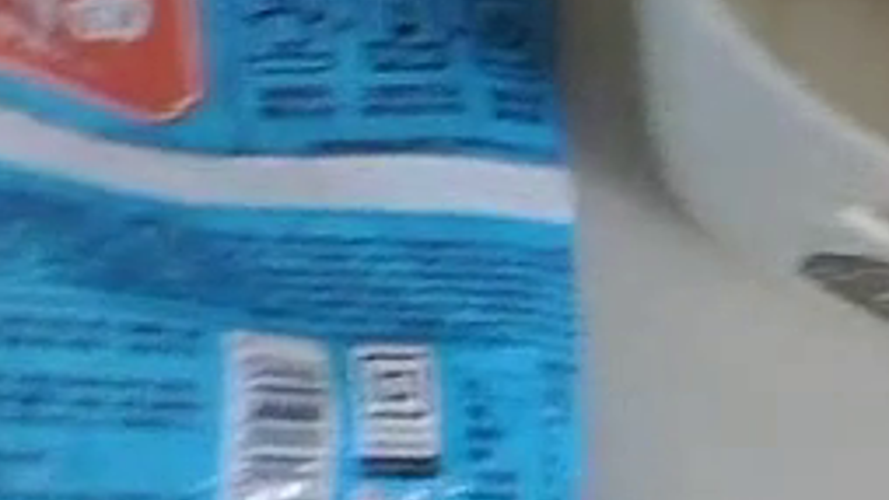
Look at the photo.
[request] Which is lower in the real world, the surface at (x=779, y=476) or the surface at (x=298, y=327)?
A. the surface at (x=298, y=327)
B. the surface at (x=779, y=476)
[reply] B. the surface at (x=779, y=476)
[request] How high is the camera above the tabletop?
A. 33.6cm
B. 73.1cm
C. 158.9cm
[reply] A. 33.6cm
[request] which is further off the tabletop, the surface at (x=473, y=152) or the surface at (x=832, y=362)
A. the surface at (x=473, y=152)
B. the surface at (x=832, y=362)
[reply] A. the surface at (x=473, y=152)
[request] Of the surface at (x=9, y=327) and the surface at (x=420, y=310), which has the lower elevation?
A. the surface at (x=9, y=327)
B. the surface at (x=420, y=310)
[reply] B. the surface at (x=420, y=310)
